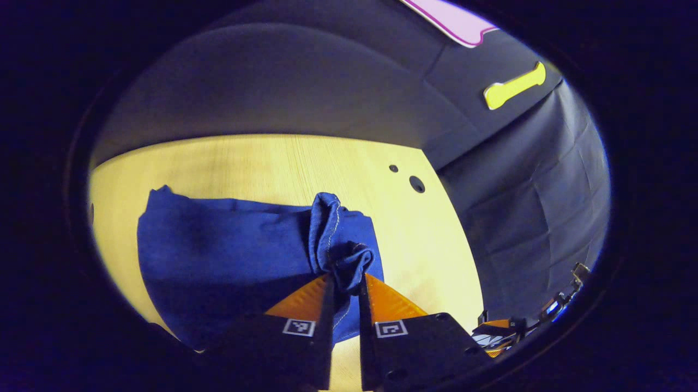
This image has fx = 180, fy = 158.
| viewer distance to the surface at column 313, row 93 | 6 inches |
| the surface at column 325, row 247 z-depth | 6 inches |
| lens-to-surface at column 248, row 136 distance | 8 inches |
| the surface at column 319, row 197 observed depth | 6 inches |
| sensor-to-surface at column 230, row 127 distance | 7 inches |
| the surface at column 342, row 96 depth (from camera) | 7 inches |
